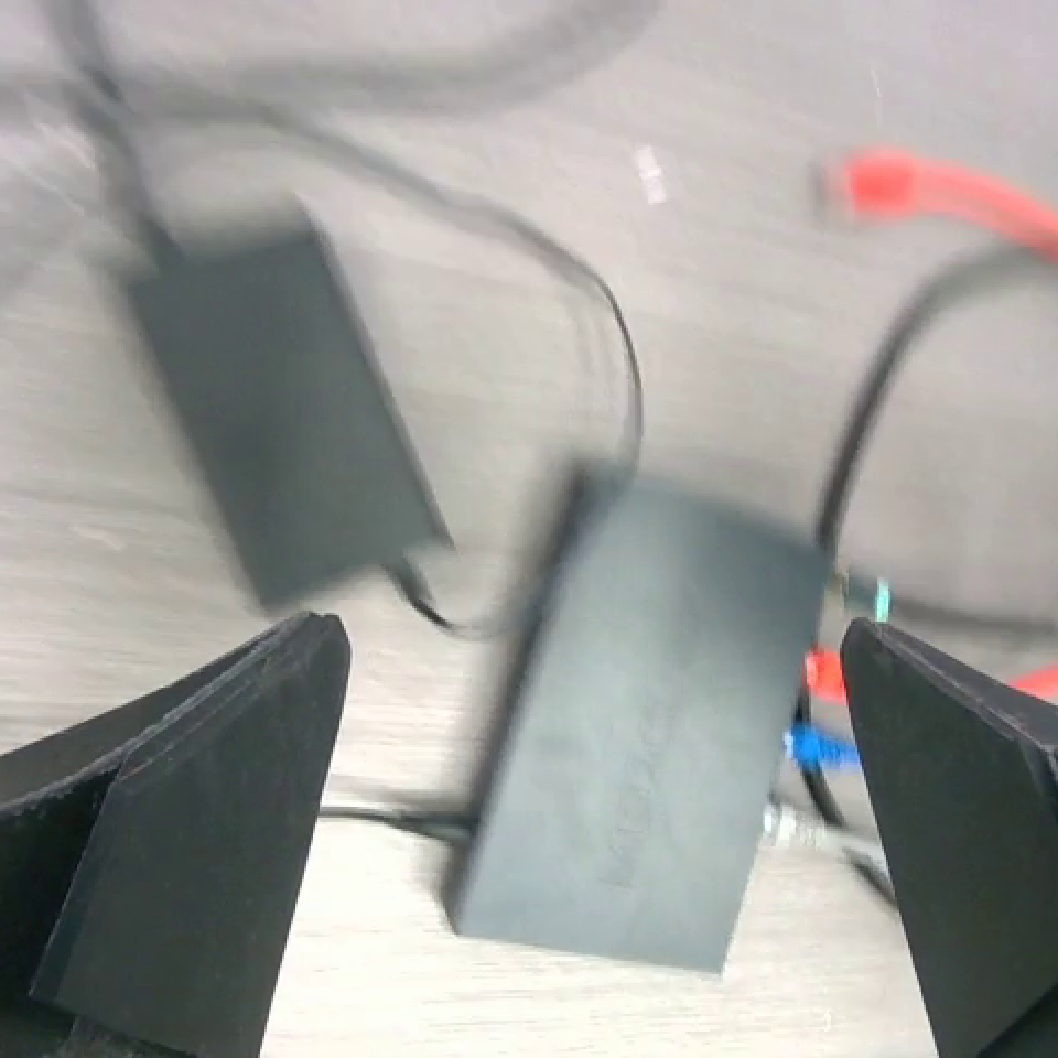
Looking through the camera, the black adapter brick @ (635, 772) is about 11 in away.
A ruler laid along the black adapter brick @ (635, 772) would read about 6 in.
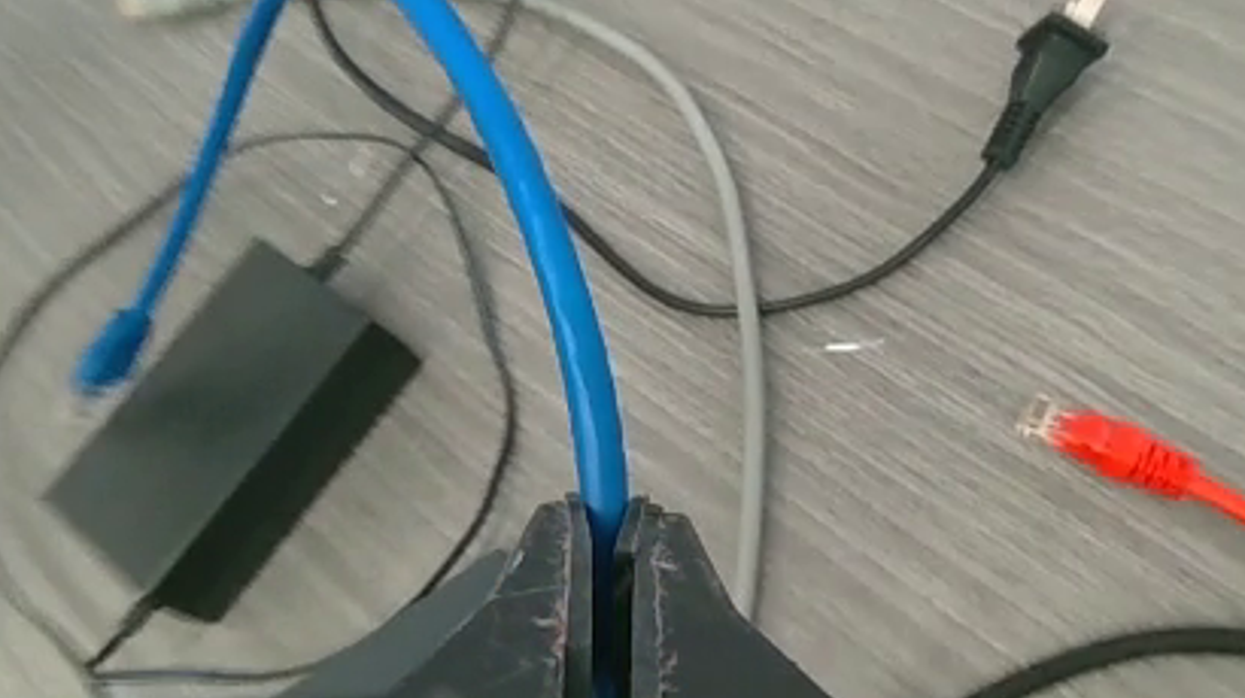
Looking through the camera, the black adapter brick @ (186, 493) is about 13 in away.
